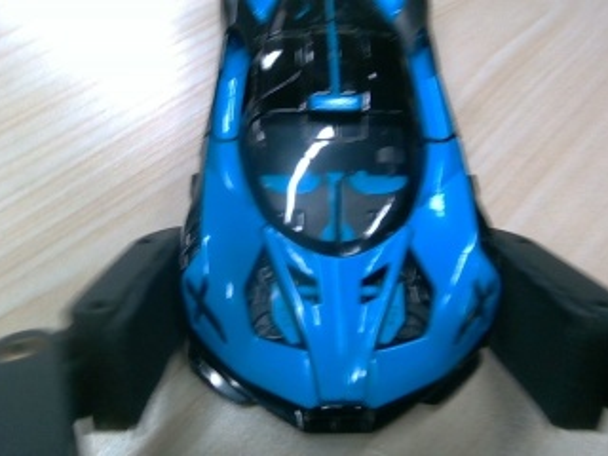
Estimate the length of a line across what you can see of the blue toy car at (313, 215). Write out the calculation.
Real size ≈ 5.8 cm
Edge pixels: (189, 215), (477, 215)
Apparent size = 477 - 189 = 288 px
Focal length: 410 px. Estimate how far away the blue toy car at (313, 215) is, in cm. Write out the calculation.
Depth = focal length · real size / apparent size = 410 · 5.8 / 288 = 8.3 cm
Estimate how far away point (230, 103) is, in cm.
9.3
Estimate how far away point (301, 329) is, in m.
0.073
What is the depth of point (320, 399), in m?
0.078
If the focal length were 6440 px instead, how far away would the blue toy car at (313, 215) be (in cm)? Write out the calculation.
Depth = focal length · real size / apparent size = 6440 · 5.8 / 288 = 129.7 cm
